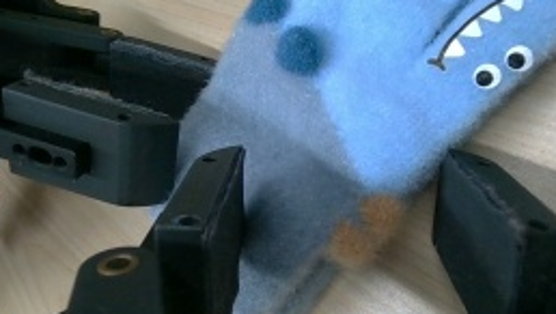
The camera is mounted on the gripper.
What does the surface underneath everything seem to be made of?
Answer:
It looks like pale wood or a wood-effect material.
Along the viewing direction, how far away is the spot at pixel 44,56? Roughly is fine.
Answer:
6 in
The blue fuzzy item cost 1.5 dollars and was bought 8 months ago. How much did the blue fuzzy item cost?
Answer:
1.5 dollars
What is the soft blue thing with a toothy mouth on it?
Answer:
A fuzzy fabric item with a monster-like face
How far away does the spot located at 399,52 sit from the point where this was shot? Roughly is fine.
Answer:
4 in
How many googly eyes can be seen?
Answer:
Two
